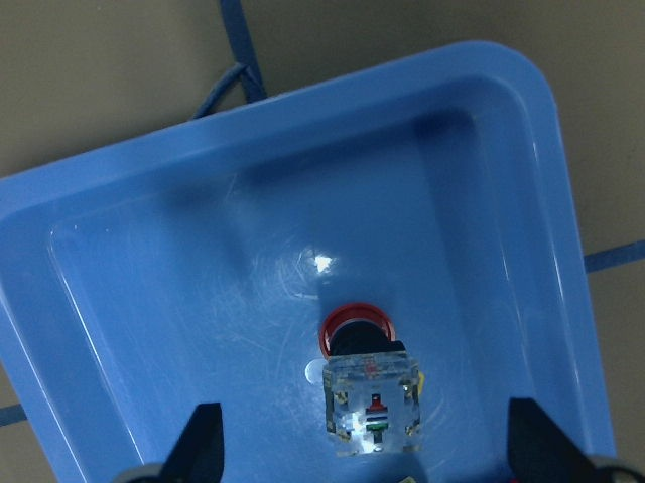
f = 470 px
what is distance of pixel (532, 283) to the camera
22.7 cm

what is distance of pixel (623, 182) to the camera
23.5 cm

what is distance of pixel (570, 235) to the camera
20.8 cm

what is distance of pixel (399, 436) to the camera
17.0 cm

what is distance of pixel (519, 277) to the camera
23.3 cm

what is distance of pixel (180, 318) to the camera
24.0 cm

